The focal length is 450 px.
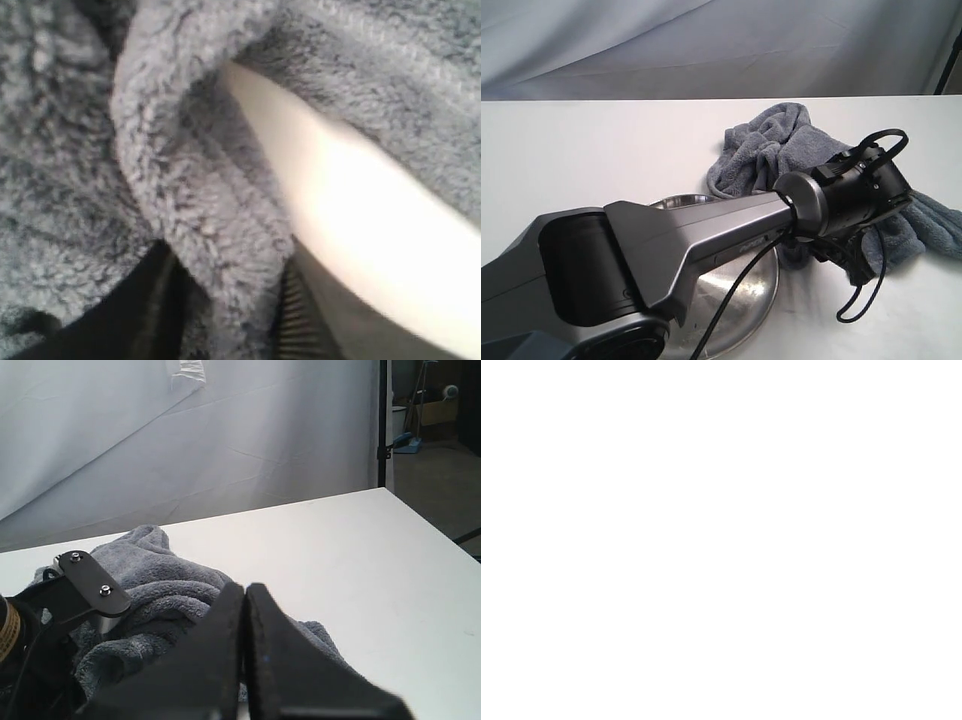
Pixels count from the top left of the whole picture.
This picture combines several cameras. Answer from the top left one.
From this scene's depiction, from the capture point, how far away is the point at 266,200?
11.2 centimetres

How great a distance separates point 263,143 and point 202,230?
30mm

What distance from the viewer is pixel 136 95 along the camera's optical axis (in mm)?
94

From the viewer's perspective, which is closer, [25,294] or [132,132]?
[132,132]

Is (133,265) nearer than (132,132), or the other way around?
(132,132)

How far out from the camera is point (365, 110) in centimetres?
10.6

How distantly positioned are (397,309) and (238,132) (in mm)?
59

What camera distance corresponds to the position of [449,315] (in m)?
0.113

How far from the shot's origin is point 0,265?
0.397ft

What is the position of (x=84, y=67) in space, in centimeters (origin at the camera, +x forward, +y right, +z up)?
(9.9, -3.4, 2.5)

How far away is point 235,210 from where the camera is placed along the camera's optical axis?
10.7 centimetres

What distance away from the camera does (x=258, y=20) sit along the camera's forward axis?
0.093m

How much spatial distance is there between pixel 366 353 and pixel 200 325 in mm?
61

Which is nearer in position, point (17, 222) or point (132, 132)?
point (132, 132)

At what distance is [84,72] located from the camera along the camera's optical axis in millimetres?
99

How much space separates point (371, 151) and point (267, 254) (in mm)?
35

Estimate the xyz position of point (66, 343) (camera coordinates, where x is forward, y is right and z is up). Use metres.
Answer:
(0.066, -0.025, -0.024)

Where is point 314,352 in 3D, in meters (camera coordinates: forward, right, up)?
(0.074, 0.012, -0.027)

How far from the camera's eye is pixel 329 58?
4.18 inches

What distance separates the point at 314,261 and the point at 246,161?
0.098ft

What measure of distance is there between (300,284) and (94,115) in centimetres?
5.9
